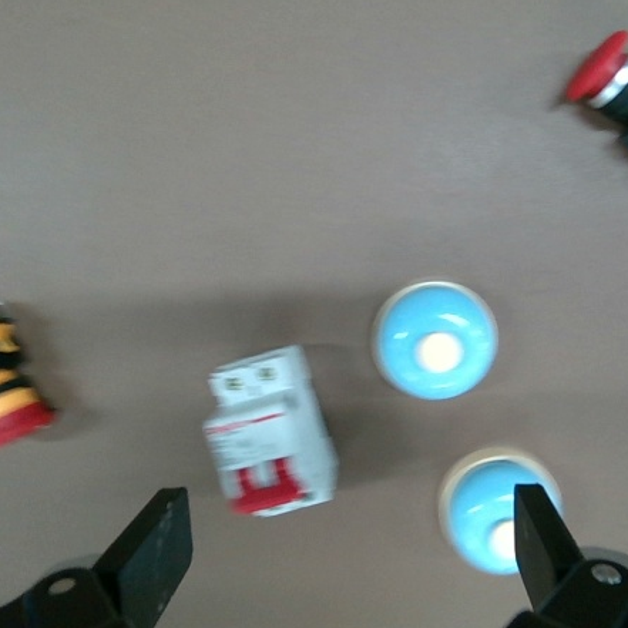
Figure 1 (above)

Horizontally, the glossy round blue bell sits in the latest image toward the right.
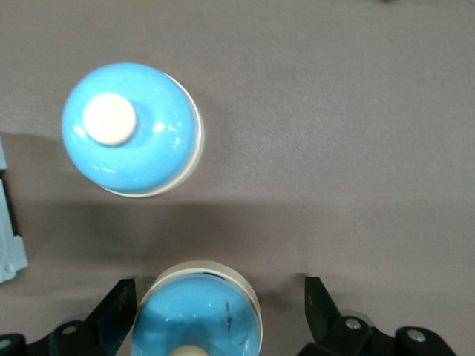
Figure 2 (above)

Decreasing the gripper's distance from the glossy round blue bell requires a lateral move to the left.
